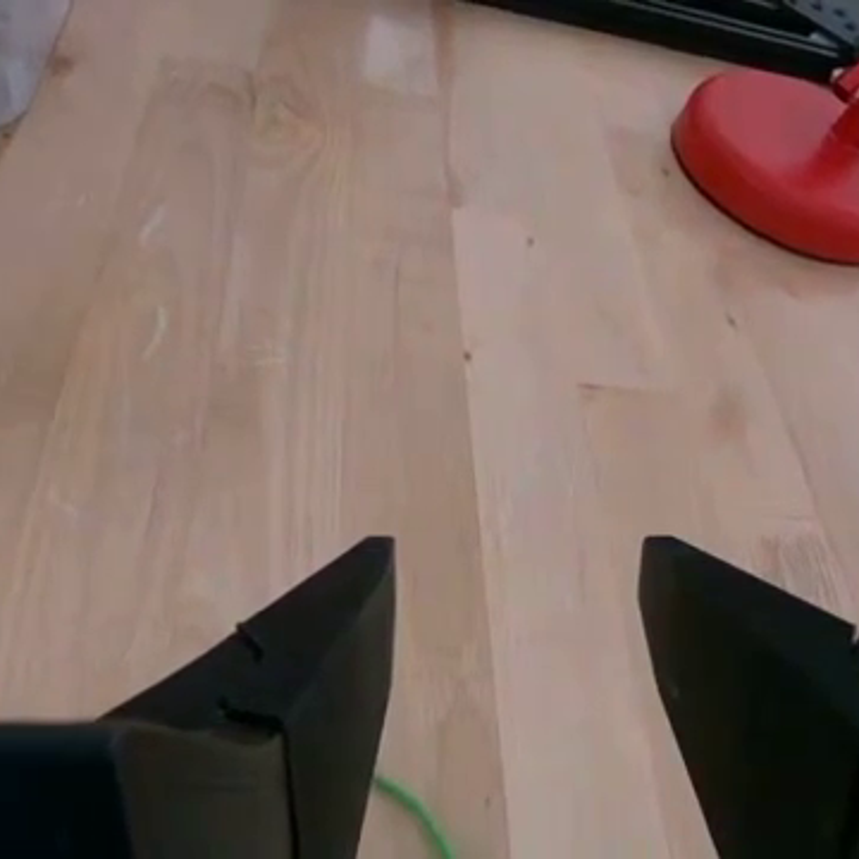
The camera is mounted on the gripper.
how far should the hand go to the side and up or down to be in front of the red lamp
right by 0.176 m; up by 0.053 m
Forward gap along the gripper's pointing direction between gripper tips and the red lamp?
0.345 m
